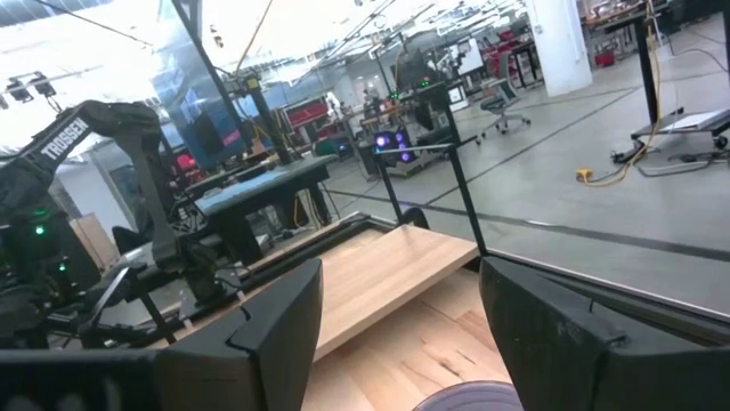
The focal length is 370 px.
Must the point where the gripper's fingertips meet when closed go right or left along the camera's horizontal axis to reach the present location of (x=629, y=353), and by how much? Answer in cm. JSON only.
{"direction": "right", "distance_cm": 2.9}

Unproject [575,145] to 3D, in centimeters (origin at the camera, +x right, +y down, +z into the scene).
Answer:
(195.7, -57.4, 343.5)

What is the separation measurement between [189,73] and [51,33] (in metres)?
4.07

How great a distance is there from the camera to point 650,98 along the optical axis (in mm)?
2977

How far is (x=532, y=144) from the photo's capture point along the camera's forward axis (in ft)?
13.02

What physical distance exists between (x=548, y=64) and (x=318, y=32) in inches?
115.98

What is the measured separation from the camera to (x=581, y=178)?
2760 millimetres

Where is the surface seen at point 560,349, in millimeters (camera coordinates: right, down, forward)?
(37, 27, 69)

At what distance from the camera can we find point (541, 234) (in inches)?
88.20

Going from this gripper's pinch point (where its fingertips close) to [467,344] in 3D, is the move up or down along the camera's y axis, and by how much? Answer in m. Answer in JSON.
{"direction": "down", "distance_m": 0.122}

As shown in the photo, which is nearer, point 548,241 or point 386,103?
point 548,241

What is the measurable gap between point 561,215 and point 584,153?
1150 millimetres

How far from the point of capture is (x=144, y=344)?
684 mm

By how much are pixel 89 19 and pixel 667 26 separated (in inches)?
198.71

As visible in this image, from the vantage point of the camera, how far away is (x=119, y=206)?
3.83 meters

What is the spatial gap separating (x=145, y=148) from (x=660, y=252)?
81.41 inches

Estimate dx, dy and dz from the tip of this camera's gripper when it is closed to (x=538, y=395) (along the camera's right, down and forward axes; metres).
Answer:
(0.026, 0.021, -0.032)

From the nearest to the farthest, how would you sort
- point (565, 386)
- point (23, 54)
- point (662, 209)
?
point (565, 386)
point (662, 209)
point (23, 54)

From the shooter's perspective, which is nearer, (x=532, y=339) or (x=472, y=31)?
(x=532, y=339)

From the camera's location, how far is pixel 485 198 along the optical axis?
3.12 metres

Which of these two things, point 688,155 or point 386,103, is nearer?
point 688,155

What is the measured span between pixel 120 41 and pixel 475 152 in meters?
4.13

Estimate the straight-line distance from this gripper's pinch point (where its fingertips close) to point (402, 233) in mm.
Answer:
503

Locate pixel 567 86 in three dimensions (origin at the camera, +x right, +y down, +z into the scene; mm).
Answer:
(2612, -1565, 4761)

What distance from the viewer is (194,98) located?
112.5 centimetres

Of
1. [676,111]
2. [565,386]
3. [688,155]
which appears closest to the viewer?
[565,386]

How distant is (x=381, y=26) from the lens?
458.7cm
